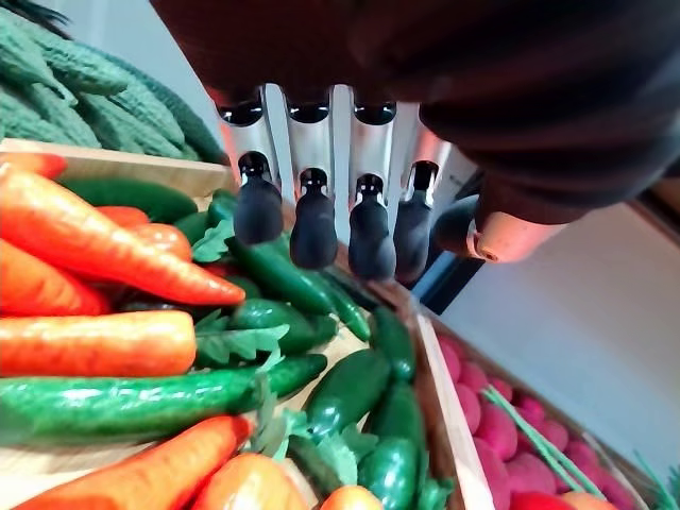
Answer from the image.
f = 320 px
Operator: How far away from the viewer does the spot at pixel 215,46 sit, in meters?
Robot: 0.071 meters.
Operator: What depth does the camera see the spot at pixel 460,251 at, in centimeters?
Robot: 11.8 centimeters.
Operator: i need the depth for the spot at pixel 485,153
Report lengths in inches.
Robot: 2.6 inches.
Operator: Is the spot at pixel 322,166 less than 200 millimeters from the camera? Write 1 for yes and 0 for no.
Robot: 1
